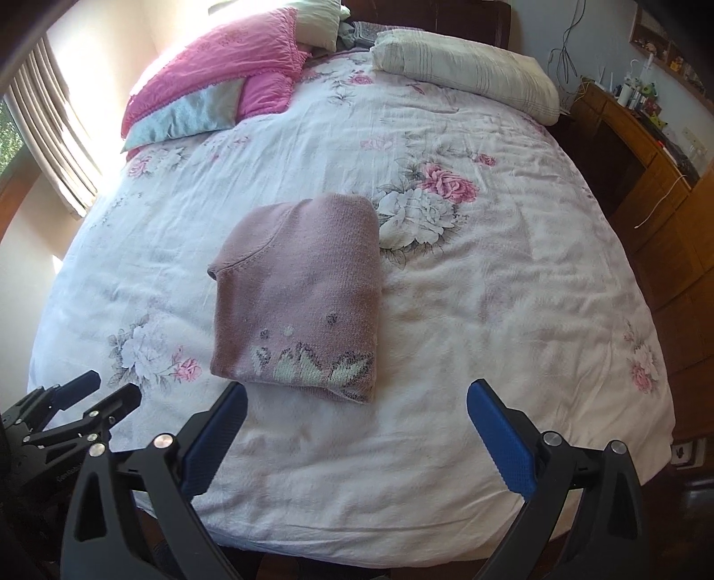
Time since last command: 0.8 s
Operator: Give me the depth of the dusty-pink knitted sweater at [299, 299]. Answer in inches. Round it.
Robot: 13
Operator: Can you estimate how far pixel [435, 290] is from the dusty-pink knitted sweater at [299, 299]? Answer in inches. Round it.
Robot: 8
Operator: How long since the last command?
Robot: 0.8 seconds
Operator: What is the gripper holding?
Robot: The gripper isn't holding anything.
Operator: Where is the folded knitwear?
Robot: It is lying on top of the floral bedspread.
Operator: Is the floral bedspread at [491, 312] less than 30 in away from where the picture was taken? True or false?
Robot: true
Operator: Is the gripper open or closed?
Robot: It is open.
